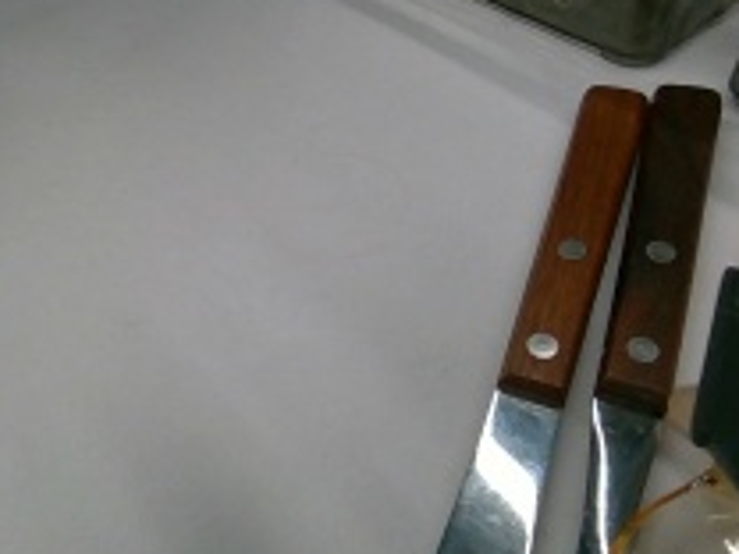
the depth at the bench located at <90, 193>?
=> roughly 20.8 centimeters
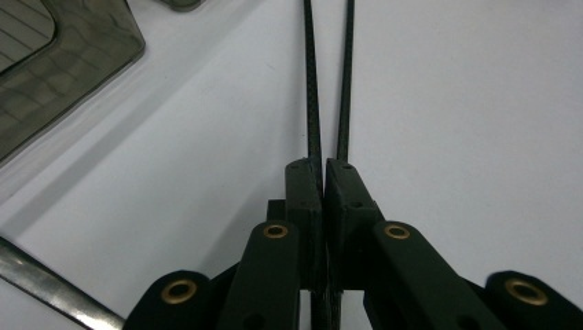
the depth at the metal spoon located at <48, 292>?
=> roughly 11.0 centimeters
